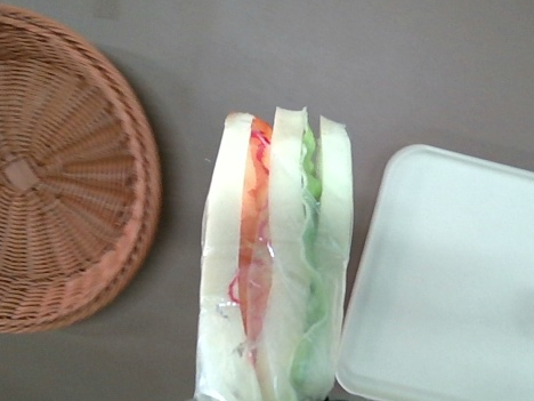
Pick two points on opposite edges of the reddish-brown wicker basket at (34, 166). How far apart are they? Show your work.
Actual size ≈ 27.2 cm
Opposite edges: (49, 19), (49, 328)
Size in pixels = 328 - 19 = 309 px
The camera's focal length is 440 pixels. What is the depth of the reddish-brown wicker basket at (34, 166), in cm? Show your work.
Depth = focal length × actual size / size in pixels = 440 × 27.2 / 309 = 38.7 cm
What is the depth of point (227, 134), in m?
0.153
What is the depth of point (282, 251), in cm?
12.9
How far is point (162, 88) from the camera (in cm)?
42.9
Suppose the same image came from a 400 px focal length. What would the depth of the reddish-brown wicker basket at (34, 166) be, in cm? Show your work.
Depth = focal length × actual size / size in pixels = 400 × 27.2 / 309 = 35.2 cm
